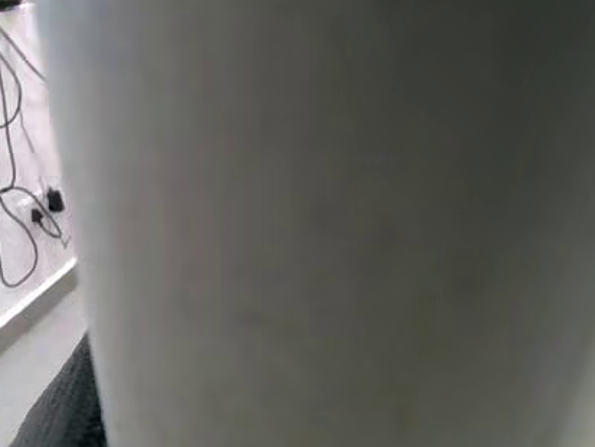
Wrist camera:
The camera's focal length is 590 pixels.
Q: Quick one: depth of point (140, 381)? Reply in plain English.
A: 6 cm, roughly.
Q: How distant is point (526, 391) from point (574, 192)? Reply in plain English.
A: Around 2 cm, point to point.
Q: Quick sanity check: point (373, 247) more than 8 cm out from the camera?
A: No.
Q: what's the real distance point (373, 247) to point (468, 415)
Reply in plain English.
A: It's about 2 cm.
